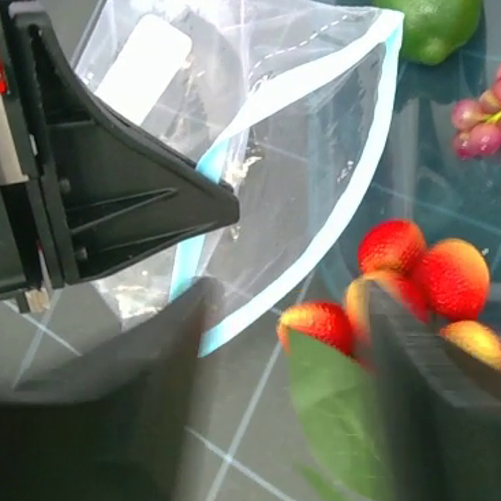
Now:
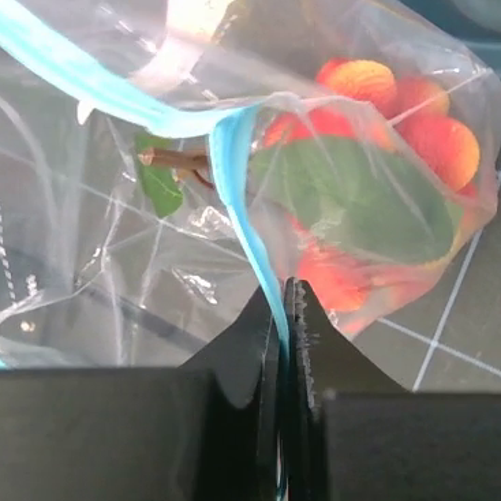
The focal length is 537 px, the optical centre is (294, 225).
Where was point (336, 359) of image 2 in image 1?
on the gripper
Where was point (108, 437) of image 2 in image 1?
on the gripper
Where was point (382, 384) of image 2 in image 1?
on the gripper
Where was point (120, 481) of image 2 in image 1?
on the gripper
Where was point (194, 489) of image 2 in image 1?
on the gripper
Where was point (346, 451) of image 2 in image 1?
on the gripper
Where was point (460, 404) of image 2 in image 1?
on the gripper
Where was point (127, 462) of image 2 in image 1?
on the gripper
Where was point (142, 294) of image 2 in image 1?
hidden
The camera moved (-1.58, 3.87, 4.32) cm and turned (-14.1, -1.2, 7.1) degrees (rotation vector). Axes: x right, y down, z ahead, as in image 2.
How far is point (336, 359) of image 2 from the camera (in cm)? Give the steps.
In image 1: it moves with the camera, so can't triangulate
Depth by eye ≈ 8.8 cm
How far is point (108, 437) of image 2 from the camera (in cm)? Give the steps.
In image 1: it moves with the camera, so can't triangulate
Depth by eye ≈ 3.2 cm
